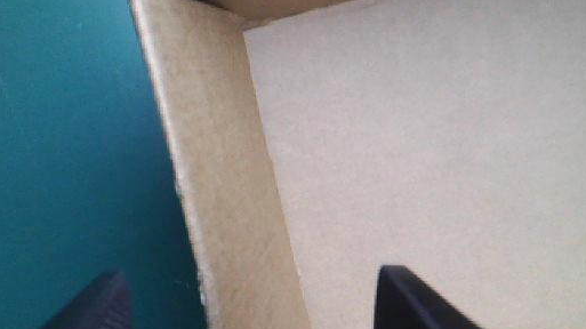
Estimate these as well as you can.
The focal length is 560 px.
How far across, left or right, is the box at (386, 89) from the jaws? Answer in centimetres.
5.9 cm right

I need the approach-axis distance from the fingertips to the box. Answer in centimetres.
roughly 13.8 cm

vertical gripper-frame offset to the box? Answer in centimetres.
1.4 cm up

